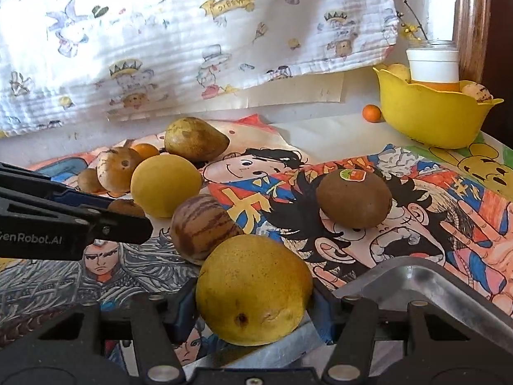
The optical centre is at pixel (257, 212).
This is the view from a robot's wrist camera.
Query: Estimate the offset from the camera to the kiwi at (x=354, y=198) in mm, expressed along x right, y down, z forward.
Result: (79, -9, 233)
